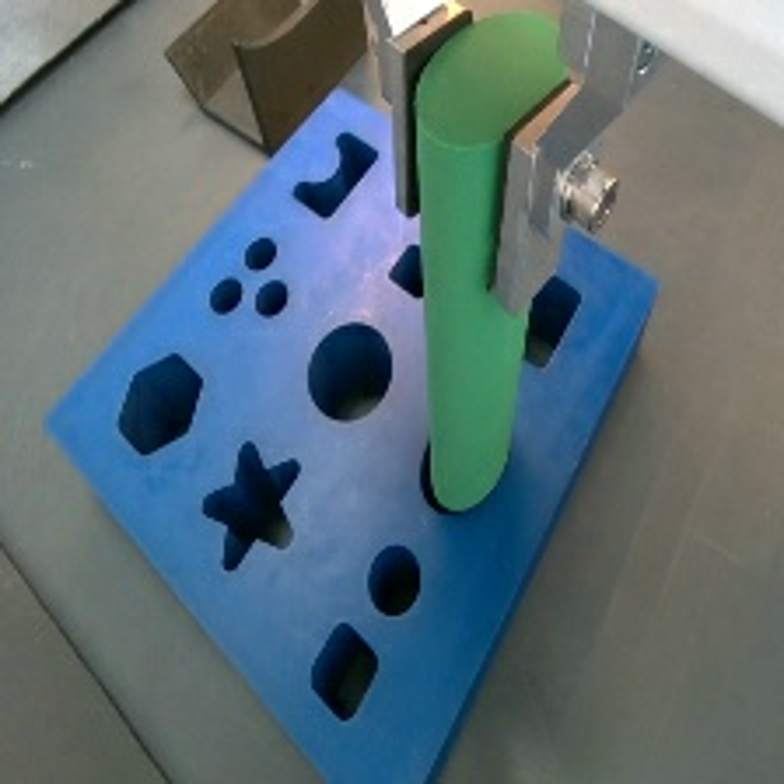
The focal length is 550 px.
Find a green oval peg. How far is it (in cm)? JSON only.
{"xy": [477, 274], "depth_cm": 14.4}
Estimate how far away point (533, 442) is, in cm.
25.4
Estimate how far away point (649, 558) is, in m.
0.277
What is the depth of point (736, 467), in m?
0.293
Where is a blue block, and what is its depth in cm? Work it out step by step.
Position in the image: (208, 327)
Edge pixels: (136, 313), (537, 558)
Span in the image = √((537 - 136)² + (558 - 313)²) = 470 px
Actual span ≈ 23.2 cm
Distance = focal length · actual span / span in the image = 550 · 23.2 / 470 = 27.1 cm
